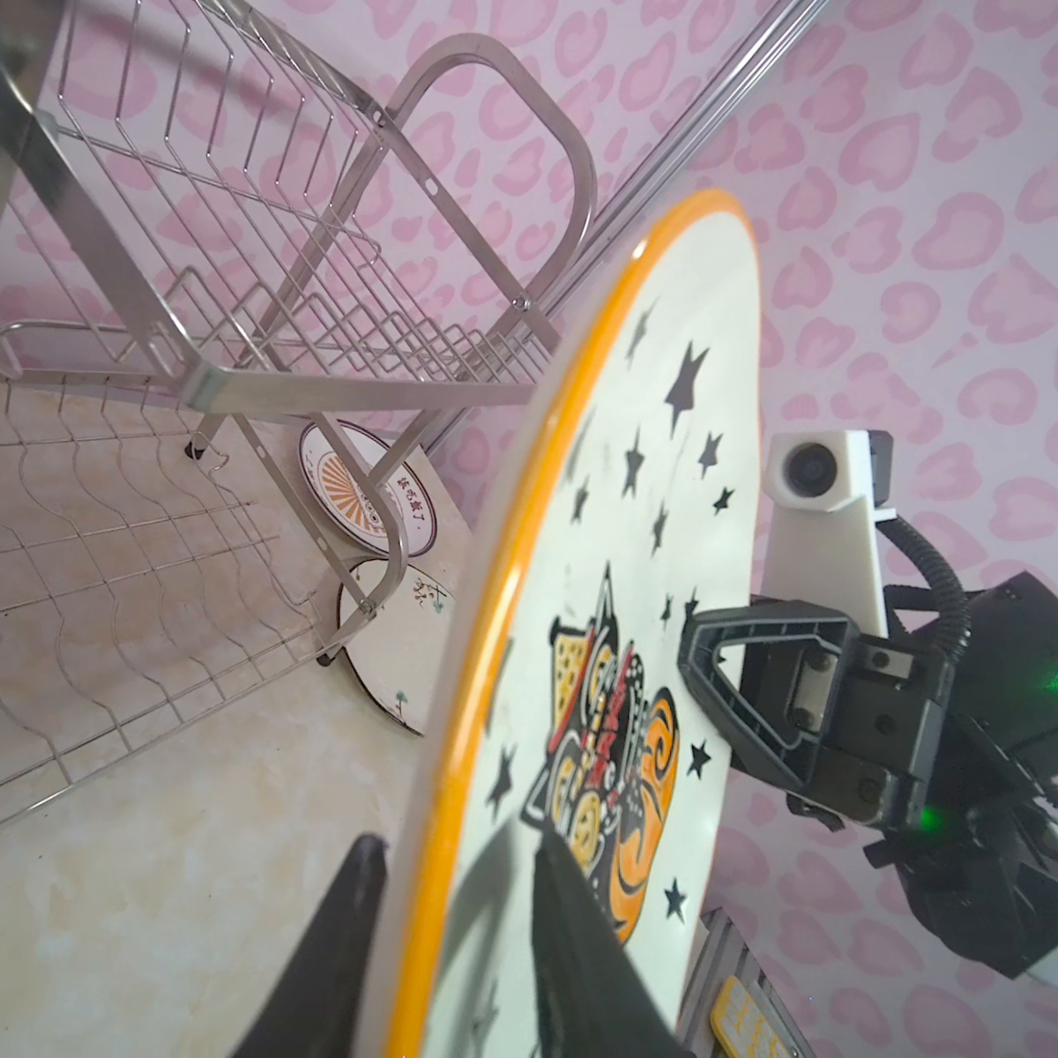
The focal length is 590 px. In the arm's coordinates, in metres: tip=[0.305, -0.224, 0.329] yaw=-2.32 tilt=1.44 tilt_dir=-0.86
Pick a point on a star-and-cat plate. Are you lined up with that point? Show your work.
Star-and-cat plate: at (575, 743)
Going straight down, the gripper lands at: (450, 871)
Offset right in the image ~ 0.024 m
Offset up in the image ~ 0.027 m
Image right, in the arm's axes = (cos(yaw), sin(yaw)) = (cos(-2.32), sin(-2.32)) = (-0.681, -0.732)
Image up, in the arm's axes = (-sin(yaw), cos(yaw)) = (0.732, -0.681)
Move = offset right * image right + offset up * image up = 0.024 * (-0.681, -0.732) + 0.027 * (0.732, -0.681) = (0.003, -0.036) m
New position = tip + move = (0.305, -0.224) + (0.003, -0.036) = (0.308, -0.260) m
Distance to move = sqrt(0.003**2 + (-0.036)**2) = 0.036 m
Lined up (within 0.02 m)? 0.036 >= 0.02, so no
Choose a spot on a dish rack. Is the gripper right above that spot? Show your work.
Dish rack: at (57, 585)
Going straight down, the gripper lands at: (450, 871)
Offset right in the image ~ -0.095 m
Offset up in the image ~ 0.269 m
Image right, in the arm's axes = (cos(yaw), sin(yaw)) = (cos(-2.32), sin(-2.32)) = (-0.681, -0.732)
Image up, in the arm's axes = (-sin(yaw), cos(yaw)) = (0.732, -0.681)
Move = offset right * image right + offset up * image up = -0.095 * (-0.681, -0.732) + 0.269 * (0.732, -0.681) = (0.262, -0.114) m
New position = tip + move = (0.305, -0.224) + (0.262, -0.114) = (0.567, -0.338) m
Distance to move = sqrt(0.262**2 + (-0.114)**2) = 0.286 m
Lined up (within 0.02 m)? 0.286 >= 0.02, so no
